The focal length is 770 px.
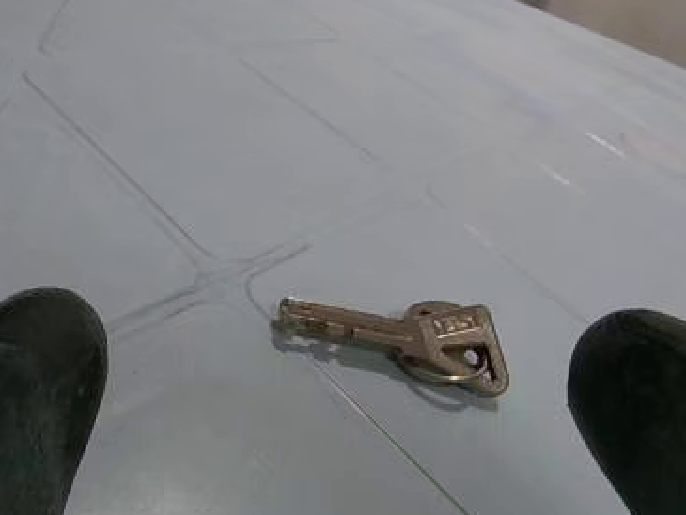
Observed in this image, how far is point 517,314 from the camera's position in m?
0.235

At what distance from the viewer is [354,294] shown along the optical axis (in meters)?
0.209

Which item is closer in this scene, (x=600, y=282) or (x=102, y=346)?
(x=102, y=346)

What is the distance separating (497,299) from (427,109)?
0.524 ft

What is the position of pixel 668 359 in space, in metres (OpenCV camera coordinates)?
(0.035, 0.011, 0.085)

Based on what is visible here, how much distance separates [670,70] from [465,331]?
27.70 inches

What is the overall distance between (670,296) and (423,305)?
5.54 inches

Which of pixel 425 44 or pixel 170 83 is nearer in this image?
pixel 170 83

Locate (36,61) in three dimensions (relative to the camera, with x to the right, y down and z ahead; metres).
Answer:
(-0.103, -0.066, 0.251)

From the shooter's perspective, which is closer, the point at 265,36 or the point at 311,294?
the point at 311,294

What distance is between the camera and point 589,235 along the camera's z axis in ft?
1.038

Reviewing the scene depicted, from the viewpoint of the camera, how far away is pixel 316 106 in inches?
12.51

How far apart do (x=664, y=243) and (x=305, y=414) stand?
0.242 m

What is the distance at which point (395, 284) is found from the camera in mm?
221

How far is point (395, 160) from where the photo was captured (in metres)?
0.302

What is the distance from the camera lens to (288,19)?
0.412 m

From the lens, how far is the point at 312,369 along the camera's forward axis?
0.577ft

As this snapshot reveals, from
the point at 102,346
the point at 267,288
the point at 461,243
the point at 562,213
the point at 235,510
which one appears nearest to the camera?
the point at 102,346

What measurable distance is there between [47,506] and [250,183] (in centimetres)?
16.5

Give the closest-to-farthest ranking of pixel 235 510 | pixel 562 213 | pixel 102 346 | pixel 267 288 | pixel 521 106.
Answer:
pixel 102 346, pixel 235 510, pixel 267 288, pixel 562 213, pixel 521 106

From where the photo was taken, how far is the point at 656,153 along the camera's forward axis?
19.11 inches

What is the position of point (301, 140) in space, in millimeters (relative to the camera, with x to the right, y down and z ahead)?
(-15, -44, 283)

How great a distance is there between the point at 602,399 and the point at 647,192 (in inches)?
13.14
